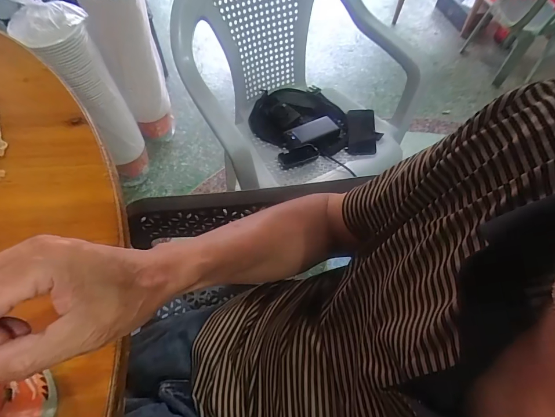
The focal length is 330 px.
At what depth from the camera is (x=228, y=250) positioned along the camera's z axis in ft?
0.98

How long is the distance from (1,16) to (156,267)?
1.88 metres

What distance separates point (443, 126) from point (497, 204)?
1496 mm

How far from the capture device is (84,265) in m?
0.20

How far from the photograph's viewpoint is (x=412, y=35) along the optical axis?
6.286 ft

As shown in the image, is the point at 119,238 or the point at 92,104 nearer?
the point at 119,238

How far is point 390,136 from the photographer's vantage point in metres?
0.92

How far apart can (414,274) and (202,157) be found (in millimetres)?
1213

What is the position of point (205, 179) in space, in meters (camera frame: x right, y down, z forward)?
(-0.291, -0.115, 1.319)

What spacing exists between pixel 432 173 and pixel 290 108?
0.76 m

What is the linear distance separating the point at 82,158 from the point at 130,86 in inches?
32.67

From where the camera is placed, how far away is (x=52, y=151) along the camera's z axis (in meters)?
0.42

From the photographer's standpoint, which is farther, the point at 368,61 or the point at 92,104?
the point at 368,61

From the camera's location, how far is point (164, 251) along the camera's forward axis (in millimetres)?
263

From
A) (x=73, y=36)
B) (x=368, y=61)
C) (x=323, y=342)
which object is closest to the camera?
(x=323, y=342)

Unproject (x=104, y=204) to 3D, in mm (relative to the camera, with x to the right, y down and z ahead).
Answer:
(-203, -4, 385)

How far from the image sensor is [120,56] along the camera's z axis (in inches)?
40.63

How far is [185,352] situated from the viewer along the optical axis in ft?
1.45

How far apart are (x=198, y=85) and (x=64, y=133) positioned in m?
0.32

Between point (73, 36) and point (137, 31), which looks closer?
point (73, 36)

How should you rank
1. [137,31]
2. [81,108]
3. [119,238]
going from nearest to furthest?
1. [119,238]
2. [81,108]
3. [137,31]

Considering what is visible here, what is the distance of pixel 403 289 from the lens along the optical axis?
264 mm

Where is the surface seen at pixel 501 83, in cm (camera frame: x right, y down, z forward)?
(112.2, -62.3, 165.0)
